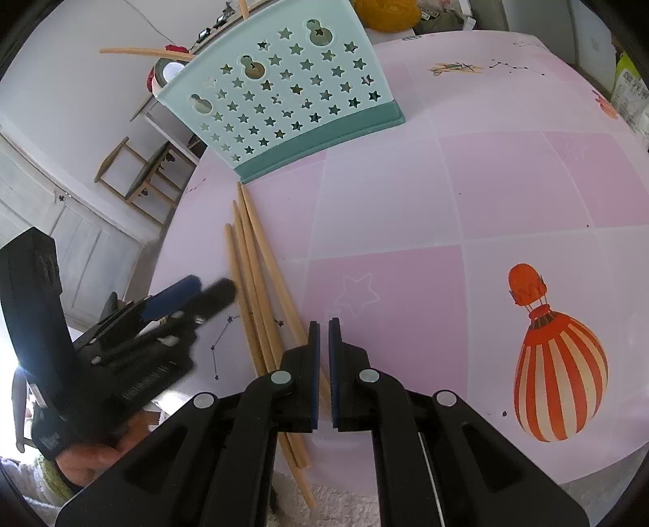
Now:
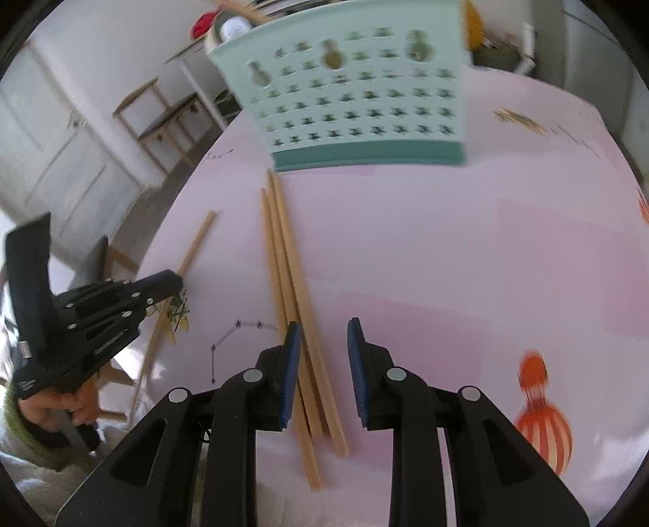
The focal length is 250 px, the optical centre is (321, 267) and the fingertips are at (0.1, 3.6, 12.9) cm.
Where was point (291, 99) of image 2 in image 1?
[233, 115]
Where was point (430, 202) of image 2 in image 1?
[377, 163]
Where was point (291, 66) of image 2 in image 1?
[223, 88]
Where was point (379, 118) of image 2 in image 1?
[311, 106]
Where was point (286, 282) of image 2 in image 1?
[257, 271]
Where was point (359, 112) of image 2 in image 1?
[293, 107]
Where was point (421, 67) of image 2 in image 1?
[327, 49]
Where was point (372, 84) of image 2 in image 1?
[294, 79]
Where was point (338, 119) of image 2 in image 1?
[278, 120]
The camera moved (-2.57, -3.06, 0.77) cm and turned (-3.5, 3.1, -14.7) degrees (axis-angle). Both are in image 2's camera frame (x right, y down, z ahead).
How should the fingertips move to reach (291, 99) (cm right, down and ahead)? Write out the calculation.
Match in image 1: (233, 115)
Lens distortion: too large to triangulate
Depth: about 16.1 cm
Right of the camera: about -2.3 cm
Down from the camera: about -13.1 cm
From the fingertips = (right, down, depth) - fingertips = (-2.3, -13.1, 16.1) - (0.1, 3.6, 12.9) = (-2.4, -16.7, 3.2) cm
Between the fingers? no
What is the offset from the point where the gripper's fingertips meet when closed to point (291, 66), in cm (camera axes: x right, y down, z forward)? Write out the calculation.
Match in image 1: (223, 88)
Lens distortion: too large to triangulate
Depth: about 13.4 cm
Right of the camera: about -2.2 cm
Down from the camera: about -14.3 cm
From the fingertips = (right, down, depth) - fingertips = (-2.2, -14.3, 13.4) - (0.1, 3.6, 12.9) = (-2.3, -17.9, 0.5) cm
Between the fingers? no
